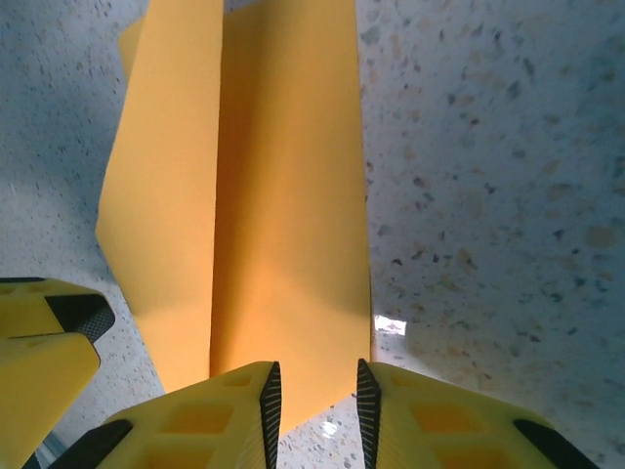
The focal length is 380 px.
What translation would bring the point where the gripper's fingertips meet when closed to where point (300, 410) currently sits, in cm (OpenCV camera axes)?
(-0.6, 2.6, 4.0)

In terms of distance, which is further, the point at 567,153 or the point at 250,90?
the point at 250,90

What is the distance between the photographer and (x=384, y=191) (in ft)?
0.29

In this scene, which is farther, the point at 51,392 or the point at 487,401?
the point at 51,392

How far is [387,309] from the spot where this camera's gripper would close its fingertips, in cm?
2.5

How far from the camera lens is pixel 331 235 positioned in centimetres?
10.1

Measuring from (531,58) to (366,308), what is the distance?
66 mm

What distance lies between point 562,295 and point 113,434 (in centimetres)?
8.2

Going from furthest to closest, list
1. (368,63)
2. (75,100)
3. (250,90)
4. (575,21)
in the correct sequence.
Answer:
(75,100)
(250,90)
(368,63)
(575,21)

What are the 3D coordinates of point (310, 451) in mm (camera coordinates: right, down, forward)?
(-1, 78, 139)

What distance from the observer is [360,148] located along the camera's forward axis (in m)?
0.09

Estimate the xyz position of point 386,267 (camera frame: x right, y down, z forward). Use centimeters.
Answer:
(1.8, 0.7, 9.6)

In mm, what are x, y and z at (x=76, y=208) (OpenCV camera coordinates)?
(-134, -17, 214)

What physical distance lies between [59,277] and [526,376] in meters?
0.30

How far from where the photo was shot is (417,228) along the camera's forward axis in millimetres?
87

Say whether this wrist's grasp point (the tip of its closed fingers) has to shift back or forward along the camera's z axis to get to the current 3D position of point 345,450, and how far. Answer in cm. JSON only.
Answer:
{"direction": "forward", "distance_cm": 3.3}

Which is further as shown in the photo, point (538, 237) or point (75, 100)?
point (75, 100)

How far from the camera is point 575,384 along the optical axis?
75 mm

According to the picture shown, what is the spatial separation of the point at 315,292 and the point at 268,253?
0.02 metres

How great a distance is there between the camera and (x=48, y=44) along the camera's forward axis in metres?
0.18

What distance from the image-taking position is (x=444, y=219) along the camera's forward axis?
8.3 cm

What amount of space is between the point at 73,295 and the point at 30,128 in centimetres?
12.9

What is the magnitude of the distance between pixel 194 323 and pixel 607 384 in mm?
118

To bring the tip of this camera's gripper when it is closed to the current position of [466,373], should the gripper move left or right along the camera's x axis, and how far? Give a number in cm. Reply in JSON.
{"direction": "right", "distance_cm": 3.5}

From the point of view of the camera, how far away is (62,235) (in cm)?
24.2

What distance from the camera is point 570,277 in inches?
2.78

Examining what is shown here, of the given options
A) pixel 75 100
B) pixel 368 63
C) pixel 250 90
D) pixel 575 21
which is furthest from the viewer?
pixel 75 100
